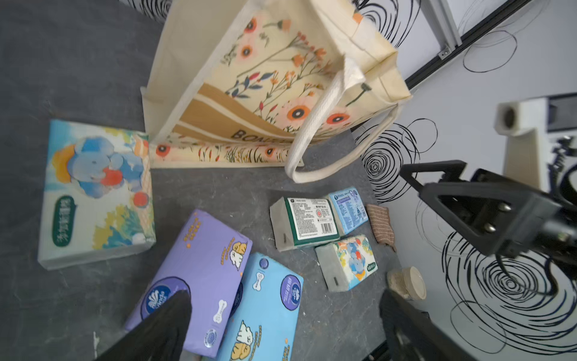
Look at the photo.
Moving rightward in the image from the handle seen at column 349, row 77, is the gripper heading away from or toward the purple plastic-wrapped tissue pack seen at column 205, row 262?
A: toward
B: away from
B

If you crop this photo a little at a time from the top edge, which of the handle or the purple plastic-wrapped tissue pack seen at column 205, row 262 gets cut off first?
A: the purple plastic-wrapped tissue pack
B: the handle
B

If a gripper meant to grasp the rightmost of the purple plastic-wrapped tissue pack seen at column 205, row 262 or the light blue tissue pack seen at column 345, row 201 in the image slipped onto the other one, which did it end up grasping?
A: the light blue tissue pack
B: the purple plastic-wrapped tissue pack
B

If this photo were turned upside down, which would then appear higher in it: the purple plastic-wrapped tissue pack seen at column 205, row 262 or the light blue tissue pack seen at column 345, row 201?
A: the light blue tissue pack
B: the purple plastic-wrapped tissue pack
B

